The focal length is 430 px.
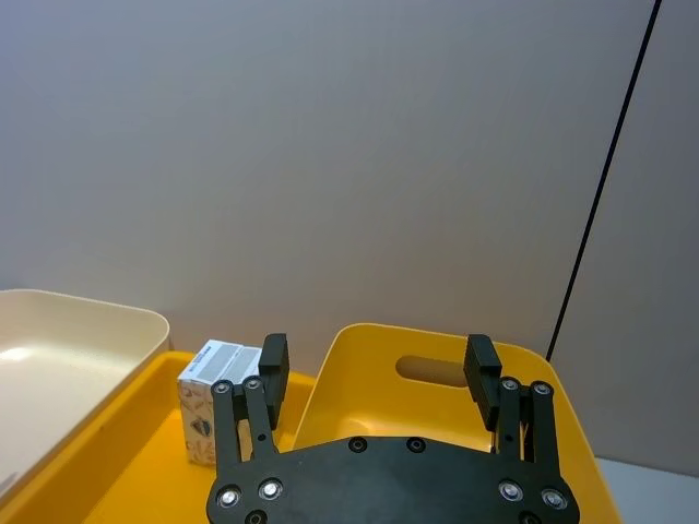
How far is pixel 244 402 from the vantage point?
0.477 feet

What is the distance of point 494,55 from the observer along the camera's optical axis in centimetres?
33.0

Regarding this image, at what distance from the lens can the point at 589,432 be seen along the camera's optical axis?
17.57 inches

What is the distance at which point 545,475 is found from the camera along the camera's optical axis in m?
0.114

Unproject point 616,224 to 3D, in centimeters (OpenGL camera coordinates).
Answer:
(22.5, 3.2, -36.1)

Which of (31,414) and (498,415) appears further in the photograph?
(31,414)

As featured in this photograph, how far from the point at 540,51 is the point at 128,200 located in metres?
0.406

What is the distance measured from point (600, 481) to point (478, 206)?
0.734 feet

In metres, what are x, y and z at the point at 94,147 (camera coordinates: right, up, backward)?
(-0.258, 0.115, -0.428)

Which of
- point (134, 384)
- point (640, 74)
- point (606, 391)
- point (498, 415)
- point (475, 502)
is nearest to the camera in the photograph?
point (475, 502)

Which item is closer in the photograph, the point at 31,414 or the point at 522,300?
the point at 522,300

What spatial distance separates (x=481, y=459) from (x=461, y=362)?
0.328m

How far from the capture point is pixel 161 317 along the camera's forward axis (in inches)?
19.11

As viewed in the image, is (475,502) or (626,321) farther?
(626,321)

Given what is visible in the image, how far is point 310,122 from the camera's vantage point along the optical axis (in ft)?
1.237

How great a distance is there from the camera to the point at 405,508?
0.347 feet

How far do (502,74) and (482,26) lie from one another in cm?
3.9

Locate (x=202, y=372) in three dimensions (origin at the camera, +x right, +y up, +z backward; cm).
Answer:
(-12.7, -9.5, -36.6)

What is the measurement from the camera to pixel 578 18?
1.018 feet

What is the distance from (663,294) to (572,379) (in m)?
0.116

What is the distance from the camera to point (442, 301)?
1.379 ft

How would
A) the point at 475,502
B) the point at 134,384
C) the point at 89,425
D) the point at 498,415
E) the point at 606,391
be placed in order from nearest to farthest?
the point at 475,502
the point at 498,415
the point at 89,425
the point at 134,384
the point at 606,391

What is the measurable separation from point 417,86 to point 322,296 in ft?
0.718
